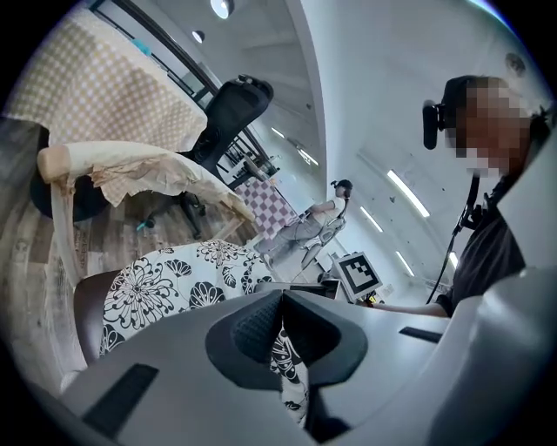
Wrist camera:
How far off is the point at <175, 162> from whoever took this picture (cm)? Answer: 15.5 centimetres, roughly.
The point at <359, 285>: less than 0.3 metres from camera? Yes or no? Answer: yes
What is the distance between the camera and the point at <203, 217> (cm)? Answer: Roughly 127.3 centimetres from the viewpoint.
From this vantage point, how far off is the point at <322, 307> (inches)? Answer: Around 3.0 inches.
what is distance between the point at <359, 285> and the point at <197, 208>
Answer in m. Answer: roughly 1.525 metres
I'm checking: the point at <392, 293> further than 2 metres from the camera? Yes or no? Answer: yes
